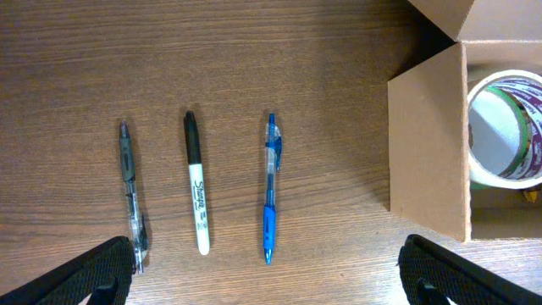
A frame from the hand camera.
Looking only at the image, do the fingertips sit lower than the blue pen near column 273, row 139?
yes
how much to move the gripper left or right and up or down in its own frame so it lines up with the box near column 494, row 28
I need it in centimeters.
14.8 cm to the right and 6.7 cm up
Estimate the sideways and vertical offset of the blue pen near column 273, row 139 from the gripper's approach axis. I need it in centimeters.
0.3 cm to the right and 3.2 cm down
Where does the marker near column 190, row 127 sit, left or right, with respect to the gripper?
left
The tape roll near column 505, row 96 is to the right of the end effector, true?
yes
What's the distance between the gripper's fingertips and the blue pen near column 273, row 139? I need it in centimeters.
17.6 cm
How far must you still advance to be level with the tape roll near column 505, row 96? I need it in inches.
6.2 in
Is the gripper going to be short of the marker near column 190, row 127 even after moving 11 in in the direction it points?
no
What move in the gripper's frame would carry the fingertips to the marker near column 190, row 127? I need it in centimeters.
7.6 cm to the left, 2.0 cm down and 17.3 cm forward
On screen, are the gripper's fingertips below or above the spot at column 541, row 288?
above
